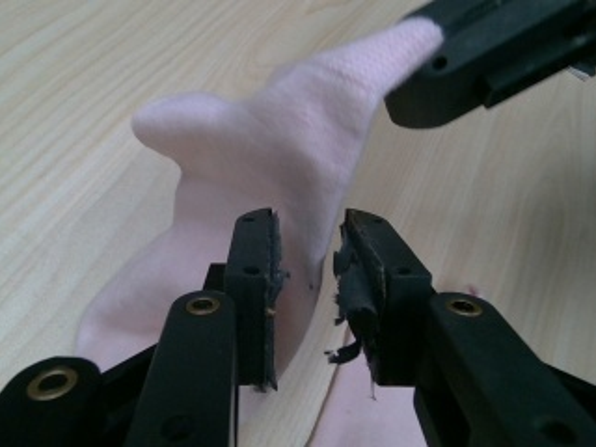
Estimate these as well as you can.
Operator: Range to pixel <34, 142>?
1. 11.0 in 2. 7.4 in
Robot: 2
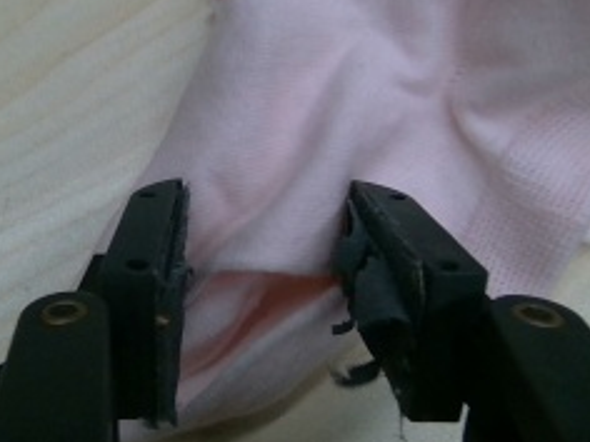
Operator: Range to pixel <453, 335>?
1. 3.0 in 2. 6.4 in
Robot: 1
